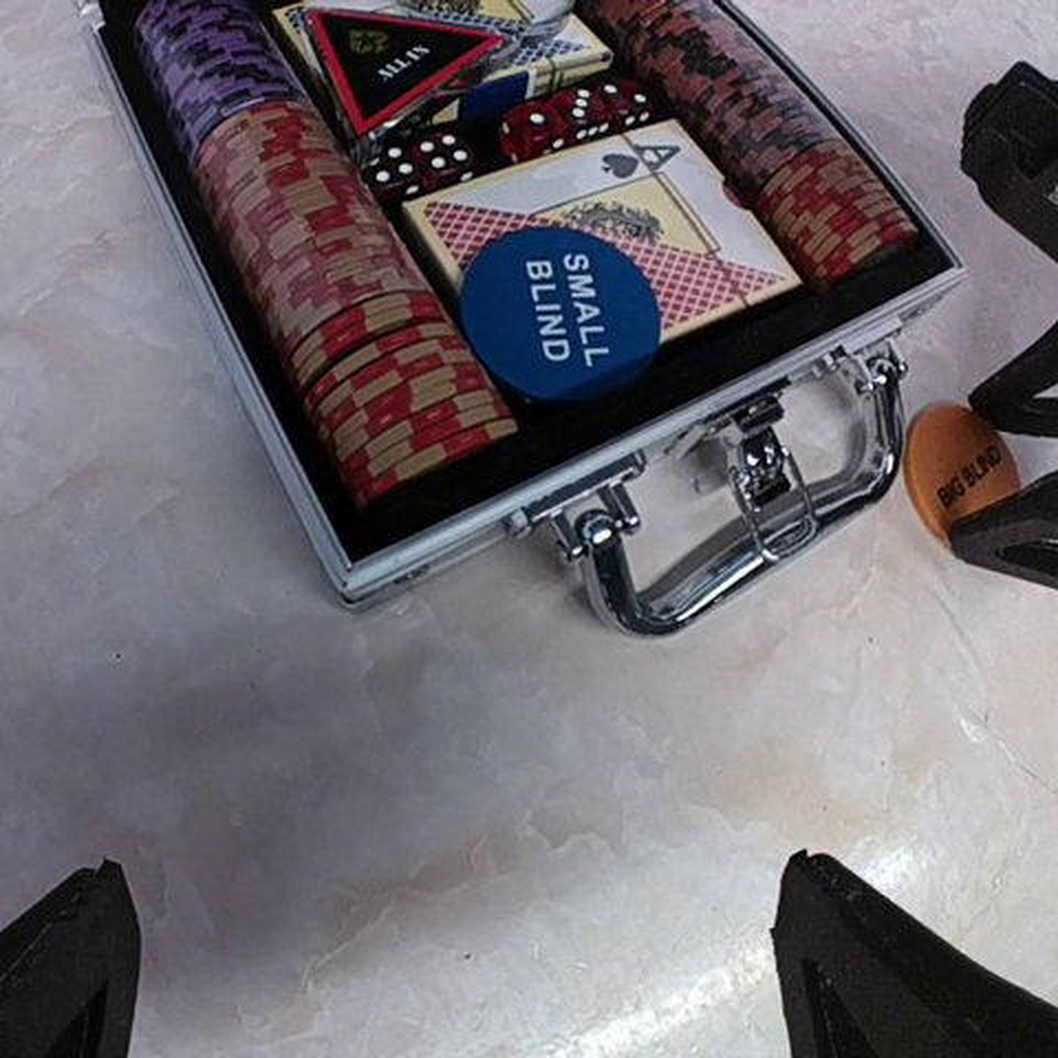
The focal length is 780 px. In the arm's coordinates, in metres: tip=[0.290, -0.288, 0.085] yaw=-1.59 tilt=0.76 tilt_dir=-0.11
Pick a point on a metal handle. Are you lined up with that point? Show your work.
Metal handle: pixel (785, 512)
Spot straight below the gripper: (422, 852)
Gap right in the image: about 0.091 m
Gap up in the image: about 0.077 m
Image right, in the arm's axes = (cos(yaw), sin(yaw)) = (cos(-1.59), sin(-1.59)) = (-0.019, -1.000)
Image up, in the arm's axes = (-sin(yaw), cos(yaw)) = (1.000, -0.019)
Move = gap right * image right + gap up * image up = 0.091 * (-0.019, -1.000) + 0.077 * (1.000, -0.019) = (0.075, -0.092) m
Target = tip + move = (0.290, -0.288) + (0.075, -0.092) = (0.365, -0.380) m
Length of the move = sqrt(0.075^2 + (-0.092)^2) = 0.119 m
Lined up (within 0.02 m)? 0.119 >= 0.02, so no
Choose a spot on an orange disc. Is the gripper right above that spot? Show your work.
Orange disc: pixel (962, 472)
Spot straight below the gripper: (422, 852)
Gap right in the image: about 0.166 m
Gap up in the image: about 0.094 m
Image right, in the arm's axes = (cos(yaw), sin(yaw)) = (cos(-1.59), sin(-1.59)) = (-0.019, -1.000)
Image up, in the arm's axes = (-sin(yaw), cos(yaw)) = (1.000, -0.019)
Move = gap right * image right + gap up * image up = 0.166 * (-0.019, -1.000) + 0.094 * (1.000, -0.019) = (0.091, -0.168) m
Target = tip + move = (0.290, -0.288) + (0.091, -0.168) = (0.381, -0.456) m
Length of the move = sqrt(0.091^2 + (-0.168)^2) = 0.191 m
Lined up (within 0.02 m)? 0.191 >= 0.02, so no
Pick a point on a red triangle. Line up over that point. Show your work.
Red triangle: pixel (463, 45)
Spot straight below the gripper: (422, 852)
Gap right in the image: about 0.012 m
Gap up in the image: about 0.210 m
Image right, in the arm's axes = (cos(yaw), sin(yaw)) = (cos(-1.59), sin(-1.59)) = (-0.019, -1.000)
Image up, in the arm's axes = (-sin(yaw), cos(yaw)) = (1.000, -0.019)
Move = gap right * image right + gap up * image up = 0.012 * (-0.019, -1.000) + 0.210 * (1.000, -0.019) = (0.210, -0.016) m
Target = tip + move = (0.290, -0.288) + (0.210, -0.016) = (0.500, -0.304) m
Length of the move = sqrt(0.210^2 + (-0.016)^2) = 0.211 m
Already lined up (within 0.02 m)? 0.211 >= 0.02, so no
